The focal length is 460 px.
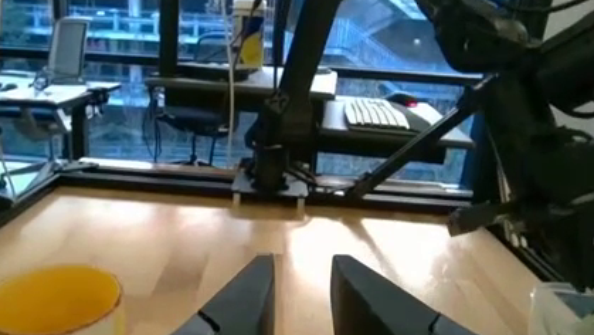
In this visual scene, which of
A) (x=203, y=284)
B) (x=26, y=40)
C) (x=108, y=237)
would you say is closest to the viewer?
(x=203, y=284)

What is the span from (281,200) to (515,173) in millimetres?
399

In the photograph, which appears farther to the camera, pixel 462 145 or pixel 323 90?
pixel 323 90

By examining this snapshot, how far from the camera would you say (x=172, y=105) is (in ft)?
3.78

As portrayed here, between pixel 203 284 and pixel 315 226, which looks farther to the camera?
pixel 315 226

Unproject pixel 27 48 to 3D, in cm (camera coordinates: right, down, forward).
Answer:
(-180.4, -79.4, 293.8)

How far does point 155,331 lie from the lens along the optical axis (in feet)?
1.35

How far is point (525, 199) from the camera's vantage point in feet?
1.45

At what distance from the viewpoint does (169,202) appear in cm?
73.4

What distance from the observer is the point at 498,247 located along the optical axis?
69.4 centimetres

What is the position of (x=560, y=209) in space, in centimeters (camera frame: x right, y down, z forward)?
(23.0, 3.8, 42.4)

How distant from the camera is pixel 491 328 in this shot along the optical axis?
0.48 meters

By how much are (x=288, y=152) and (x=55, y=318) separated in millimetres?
517

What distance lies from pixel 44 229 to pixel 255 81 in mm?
681

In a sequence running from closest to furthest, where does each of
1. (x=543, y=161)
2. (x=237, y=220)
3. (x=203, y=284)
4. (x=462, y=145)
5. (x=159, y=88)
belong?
(x=543, y=161)
(x=203, y=284)
(x=237, y=220)
(x=462, y=145)
(x=159, y=88)

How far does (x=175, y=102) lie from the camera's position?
1.13 metres

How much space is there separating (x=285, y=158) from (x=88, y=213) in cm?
32.6

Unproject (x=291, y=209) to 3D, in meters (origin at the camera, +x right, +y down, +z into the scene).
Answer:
(-0.012, 0.070, 0.763)

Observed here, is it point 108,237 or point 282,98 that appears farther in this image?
point 282,98

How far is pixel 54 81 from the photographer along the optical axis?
7.233 feet

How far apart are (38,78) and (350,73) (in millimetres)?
1919

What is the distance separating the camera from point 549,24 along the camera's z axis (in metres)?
0.74

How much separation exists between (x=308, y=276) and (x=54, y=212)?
1.285 ft
